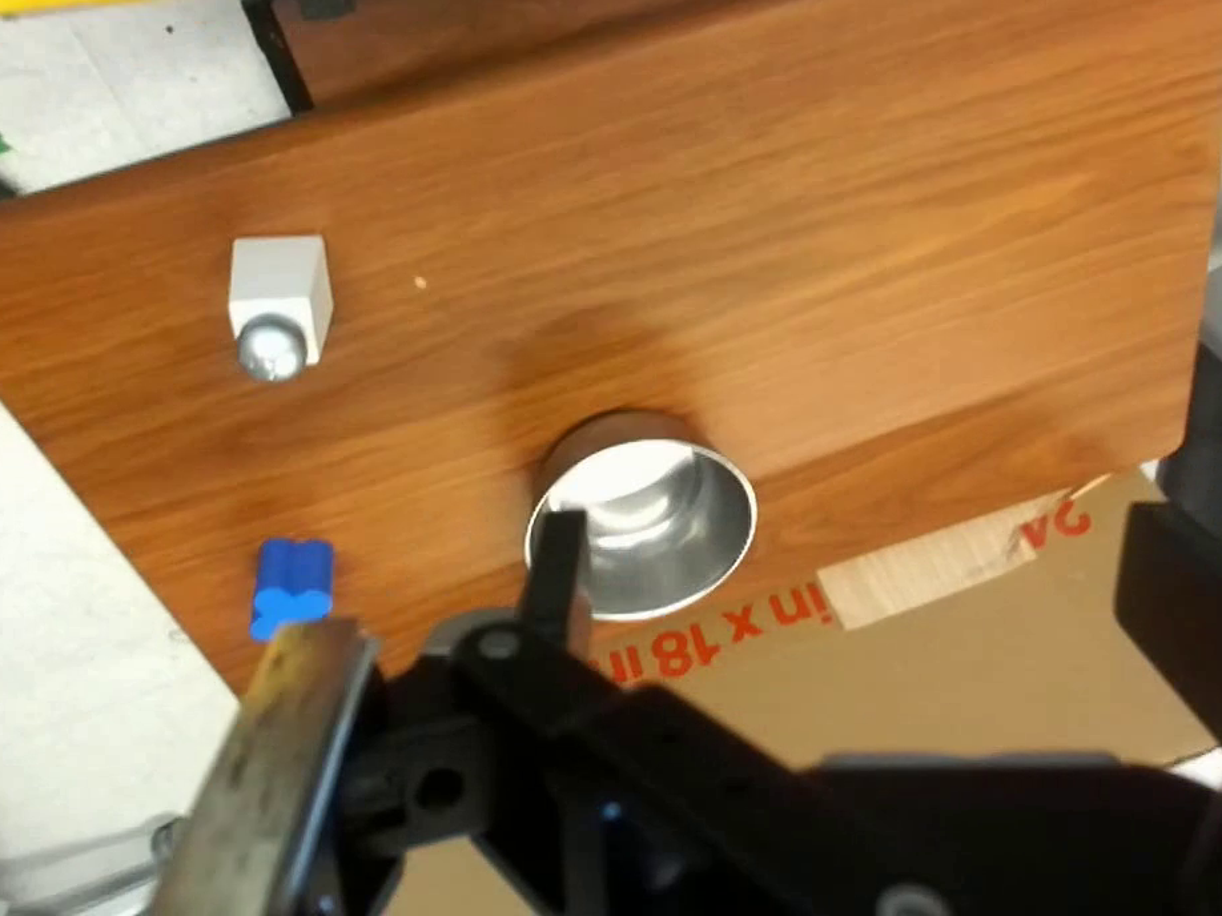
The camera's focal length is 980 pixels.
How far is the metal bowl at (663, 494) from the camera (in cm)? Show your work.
Real size ≈ 11.4 cm
Opposite edges: (552, 450), (718, 583)
Apparent size = √((718 - 552)² + (583 - 450)²) = 213 px
Distance from the camera = focal length · real size / apparent size = 980 · 11.4 / 213 = 52.5 cm
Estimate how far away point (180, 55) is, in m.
1.02
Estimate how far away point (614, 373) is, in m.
0.49
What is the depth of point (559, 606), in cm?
12.6
